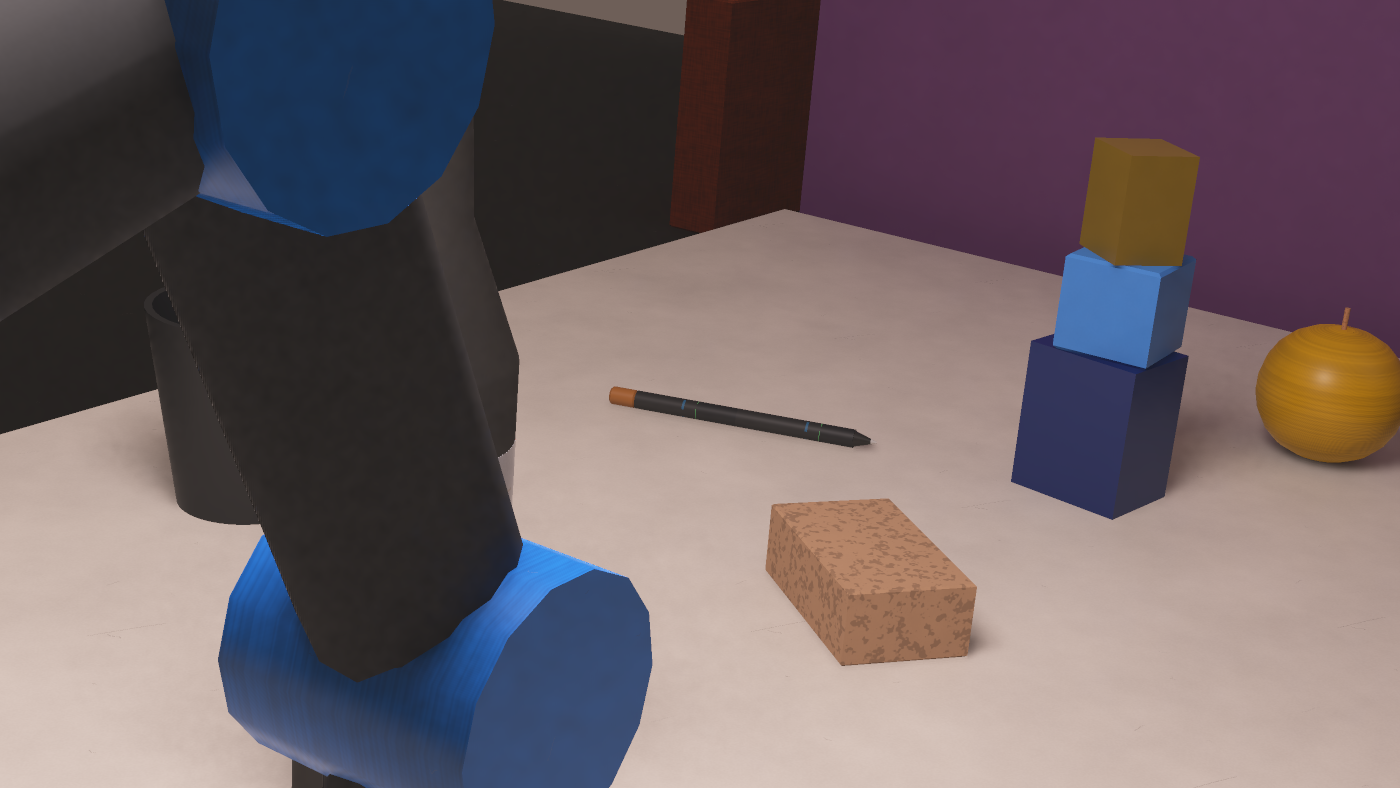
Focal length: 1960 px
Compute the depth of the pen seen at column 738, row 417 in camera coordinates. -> 89.7 cm
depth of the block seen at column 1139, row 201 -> 80.0 cm
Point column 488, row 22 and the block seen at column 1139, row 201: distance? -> 52.9 cm
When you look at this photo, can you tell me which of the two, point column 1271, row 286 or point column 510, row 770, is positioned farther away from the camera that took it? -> point column 1271, row 286
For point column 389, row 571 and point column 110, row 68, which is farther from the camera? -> point column 389, row 571
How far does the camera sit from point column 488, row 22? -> 31.7 cm
